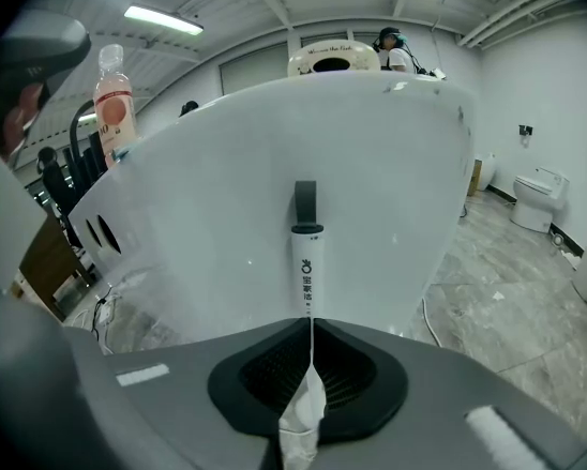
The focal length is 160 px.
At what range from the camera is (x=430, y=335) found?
37.2 centimetres

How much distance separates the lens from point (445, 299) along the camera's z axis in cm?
44.6

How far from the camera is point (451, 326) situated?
0.358 metres

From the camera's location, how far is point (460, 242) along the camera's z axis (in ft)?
2.243

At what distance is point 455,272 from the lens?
529 millimetres

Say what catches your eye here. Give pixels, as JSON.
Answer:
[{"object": "white bathtub wall", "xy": [400, 194]}, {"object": "toilet", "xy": [531, 196]}]
